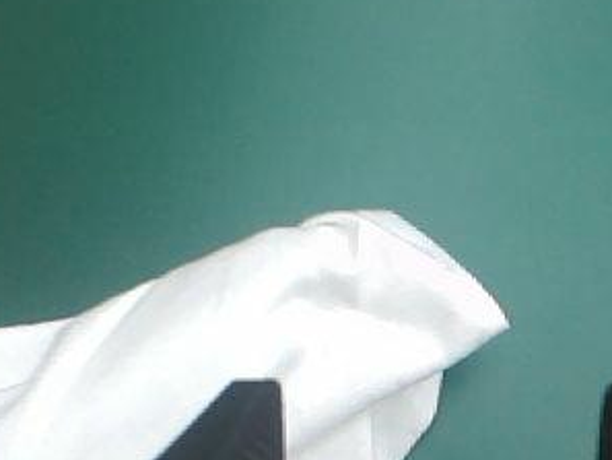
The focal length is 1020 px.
The surface at (95,448) sits thirty centimetres from the camera.
As the crow flies, the surface at (159,446) to the surface at (130,279) is five centimetres.
The surface at (522,203) appears at a camera distance of thirty centimetres.
A string stretched from the surface at (270,201) to the surface at (95,448) would measure nine centimetres.
The estimated distance from the surface at (466,38) to the surface at (522,203) is six centimetres.
